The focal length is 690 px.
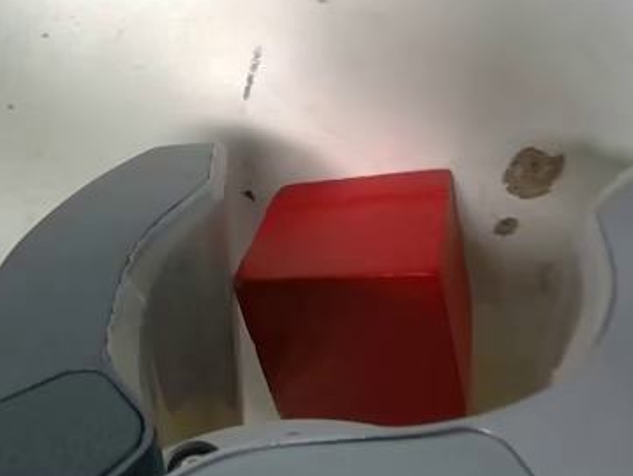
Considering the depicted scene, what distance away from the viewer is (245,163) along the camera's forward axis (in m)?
0.167

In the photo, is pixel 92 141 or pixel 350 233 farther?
pixel 92 141

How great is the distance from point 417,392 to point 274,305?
1.25 inches

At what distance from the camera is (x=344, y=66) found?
0.486ft

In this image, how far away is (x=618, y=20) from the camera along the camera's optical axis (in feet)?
0.439

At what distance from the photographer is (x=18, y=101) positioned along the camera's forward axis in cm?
16.9

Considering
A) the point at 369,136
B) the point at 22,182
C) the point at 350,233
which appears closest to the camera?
the point at 350,233

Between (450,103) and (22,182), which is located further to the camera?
(22,182)

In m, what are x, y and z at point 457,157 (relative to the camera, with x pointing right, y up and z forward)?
(0.030, 0.018, 0.155)

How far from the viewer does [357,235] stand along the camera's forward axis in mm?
135

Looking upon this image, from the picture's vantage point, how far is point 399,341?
0.423ft

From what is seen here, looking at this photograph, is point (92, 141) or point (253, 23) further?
point (92, 141)

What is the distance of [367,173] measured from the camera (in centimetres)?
16.2

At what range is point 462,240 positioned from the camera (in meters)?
0.167

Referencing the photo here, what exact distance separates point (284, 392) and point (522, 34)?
8.5 cm

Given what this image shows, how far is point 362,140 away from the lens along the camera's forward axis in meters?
0.157

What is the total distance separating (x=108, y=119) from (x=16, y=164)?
35 mm

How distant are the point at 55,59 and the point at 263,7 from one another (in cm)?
5.5

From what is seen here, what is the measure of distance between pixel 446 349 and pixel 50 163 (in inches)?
4.49

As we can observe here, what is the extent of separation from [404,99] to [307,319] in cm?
5.3

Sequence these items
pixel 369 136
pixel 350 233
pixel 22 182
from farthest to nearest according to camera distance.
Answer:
pixel 22 182 → pixel 369 136 → pixel 350 233

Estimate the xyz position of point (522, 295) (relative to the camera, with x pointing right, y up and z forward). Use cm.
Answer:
(4.8, -1.3, 17.2)

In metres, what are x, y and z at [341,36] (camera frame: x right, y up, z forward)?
(0.005, 0.042, 0.145)
